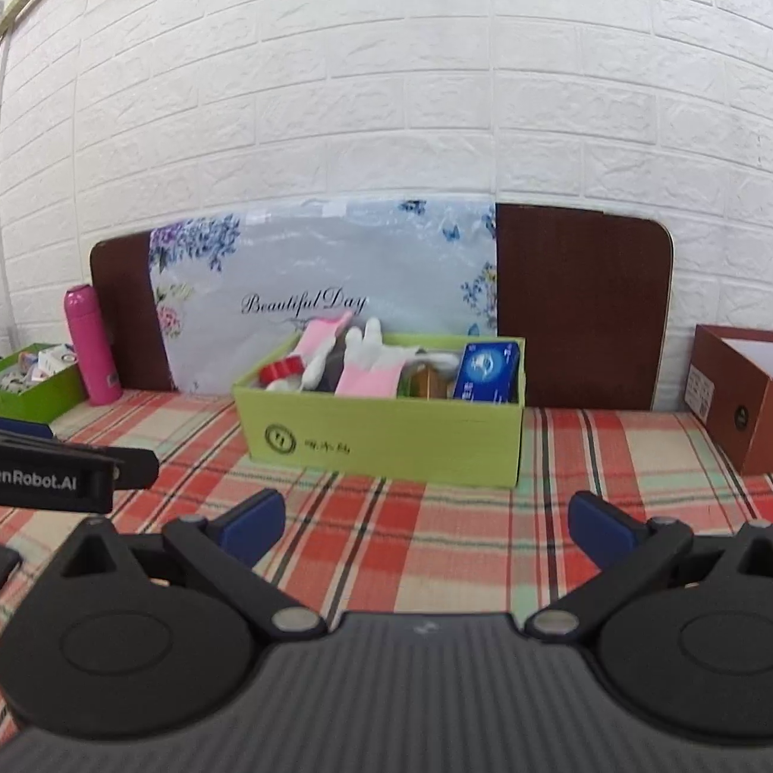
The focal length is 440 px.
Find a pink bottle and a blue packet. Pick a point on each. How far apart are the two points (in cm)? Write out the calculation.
Pink bottle: at (91, 345), depth ≈ 55.3 cm
Blue packet: at (486, 372), depth ≈ 43.4 cm
Gap in the image plane ≈ 59.1 cm
Depth gap = 55.3 − 43.4 = 11.9 cm
Distance = √(gap in the image plane² + depth gap²) = √(59.1² + 11.9²) = 60.3 cm
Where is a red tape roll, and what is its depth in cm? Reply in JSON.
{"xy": [279, 372], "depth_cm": 43.2}
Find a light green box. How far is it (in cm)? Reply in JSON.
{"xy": [382, 437], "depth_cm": 39.6}
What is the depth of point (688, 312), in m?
0.492
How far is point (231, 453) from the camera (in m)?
0.456
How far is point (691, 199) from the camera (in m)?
0.436
